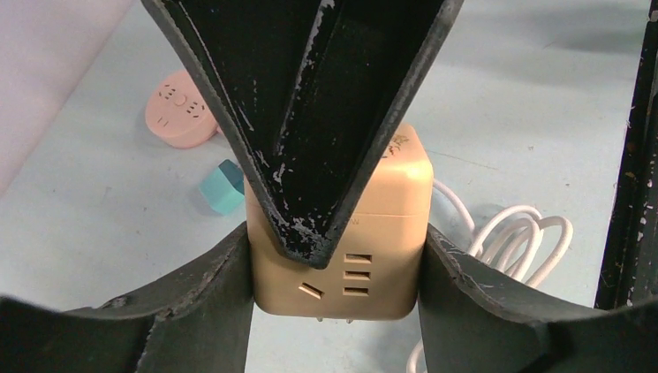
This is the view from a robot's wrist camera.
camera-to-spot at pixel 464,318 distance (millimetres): 81
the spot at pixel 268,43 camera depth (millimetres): 83
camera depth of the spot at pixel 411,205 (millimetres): 108
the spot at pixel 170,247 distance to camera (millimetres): 420
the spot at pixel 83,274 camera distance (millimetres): 443
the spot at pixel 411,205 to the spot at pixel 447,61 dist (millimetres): 341
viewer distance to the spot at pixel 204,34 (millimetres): 82
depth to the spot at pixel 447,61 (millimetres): 401
